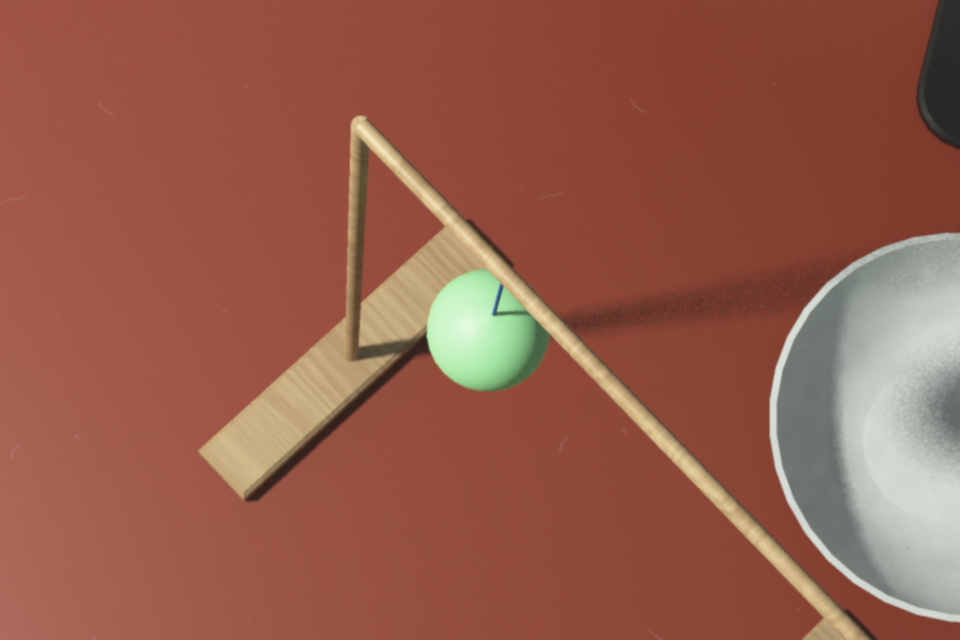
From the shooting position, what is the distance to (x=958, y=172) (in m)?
1.27

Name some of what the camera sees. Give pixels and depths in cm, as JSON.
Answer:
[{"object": "ball", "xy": [482, 335], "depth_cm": 92.2}]

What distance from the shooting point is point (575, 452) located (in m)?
1.24

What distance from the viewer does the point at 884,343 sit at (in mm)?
1244

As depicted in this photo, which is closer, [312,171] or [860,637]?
[860,637]

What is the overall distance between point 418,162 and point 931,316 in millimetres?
247

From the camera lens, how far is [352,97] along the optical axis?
1266mm

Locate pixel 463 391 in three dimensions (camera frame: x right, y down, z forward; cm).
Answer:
(-0.8, 3.3, 123.8)

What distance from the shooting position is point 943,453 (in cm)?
124.0

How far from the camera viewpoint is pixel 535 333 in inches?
36.58

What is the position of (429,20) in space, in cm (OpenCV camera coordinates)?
(-2.4, -14.1, 127.6)

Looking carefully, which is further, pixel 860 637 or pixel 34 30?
pixel 34 30

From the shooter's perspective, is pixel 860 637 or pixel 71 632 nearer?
pixel 860 637

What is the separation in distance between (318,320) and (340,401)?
43mm

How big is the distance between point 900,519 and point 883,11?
245mm

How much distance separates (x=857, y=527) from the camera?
4.004ft

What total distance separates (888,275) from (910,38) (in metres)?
0.13

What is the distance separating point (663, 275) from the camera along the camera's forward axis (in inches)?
49.42
